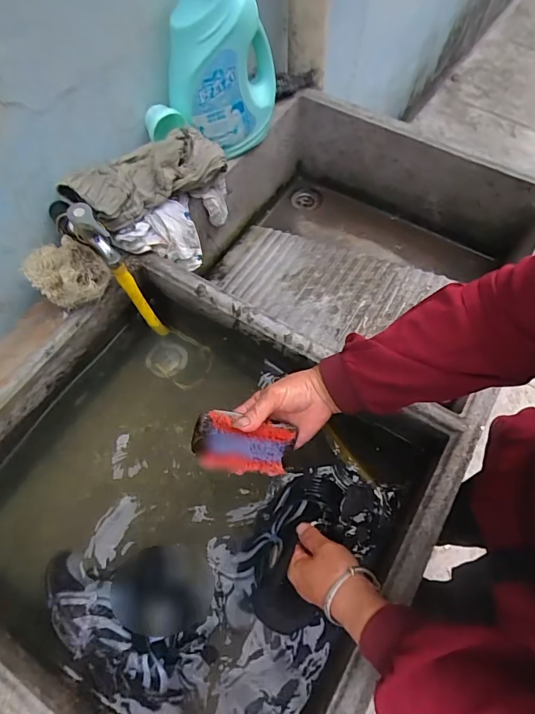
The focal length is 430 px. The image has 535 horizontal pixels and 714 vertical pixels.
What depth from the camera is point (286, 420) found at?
48.5 centimetres

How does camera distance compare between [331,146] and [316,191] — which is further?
[316,191]

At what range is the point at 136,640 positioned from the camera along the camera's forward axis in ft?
1.563

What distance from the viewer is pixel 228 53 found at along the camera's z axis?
583 millimetres

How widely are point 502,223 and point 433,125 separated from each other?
49.91 inches

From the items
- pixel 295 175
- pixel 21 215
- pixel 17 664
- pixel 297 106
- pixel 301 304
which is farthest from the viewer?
pixel 295 175

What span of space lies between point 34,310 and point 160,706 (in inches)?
19.68

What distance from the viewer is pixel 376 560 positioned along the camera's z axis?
0.511m

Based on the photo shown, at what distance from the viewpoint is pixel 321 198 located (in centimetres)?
89.7

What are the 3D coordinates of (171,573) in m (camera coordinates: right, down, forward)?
(-0.117, 0.264, 0.520)

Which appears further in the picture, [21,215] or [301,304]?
[301,304]

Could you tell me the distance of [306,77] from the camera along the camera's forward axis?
79.4 cm

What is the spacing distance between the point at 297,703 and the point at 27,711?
26.4cm

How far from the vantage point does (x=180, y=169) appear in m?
0.606

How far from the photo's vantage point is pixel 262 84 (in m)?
0.682

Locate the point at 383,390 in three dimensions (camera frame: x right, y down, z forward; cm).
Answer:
(11.7, 3.4, 42.8)

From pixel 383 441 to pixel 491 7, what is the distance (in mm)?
2324

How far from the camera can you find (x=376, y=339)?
431mm

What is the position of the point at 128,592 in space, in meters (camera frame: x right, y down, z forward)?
(-0.164, 0.279, 0.504)

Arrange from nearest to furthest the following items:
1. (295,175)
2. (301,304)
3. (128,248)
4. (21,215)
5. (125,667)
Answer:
(125,667) → (21,215) → (128,248) → (301,304) → (295,175)

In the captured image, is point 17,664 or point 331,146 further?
point 331,146

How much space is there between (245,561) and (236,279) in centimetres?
46.4

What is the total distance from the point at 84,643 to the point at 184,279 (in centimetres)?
45.9
